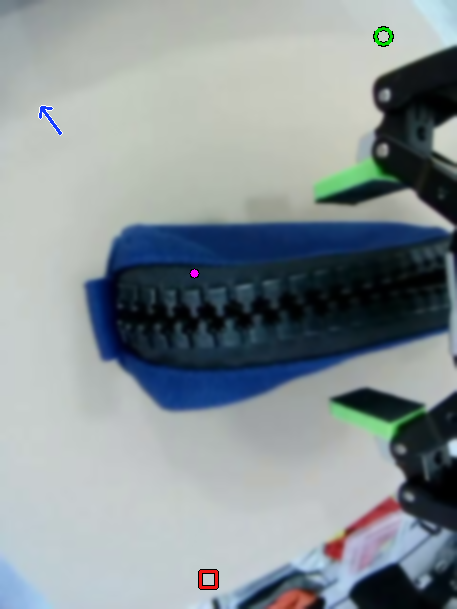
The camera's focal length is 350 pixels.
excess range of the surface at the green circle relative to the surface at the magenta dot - 5.3 inches.
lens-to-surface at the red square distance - 7.6 inches.
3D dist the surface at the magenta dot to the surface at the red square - 8.9 inches.
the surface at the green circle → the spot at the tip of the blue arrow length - 12.1 inches.
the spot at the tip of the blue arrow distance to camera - 6.7 inches.
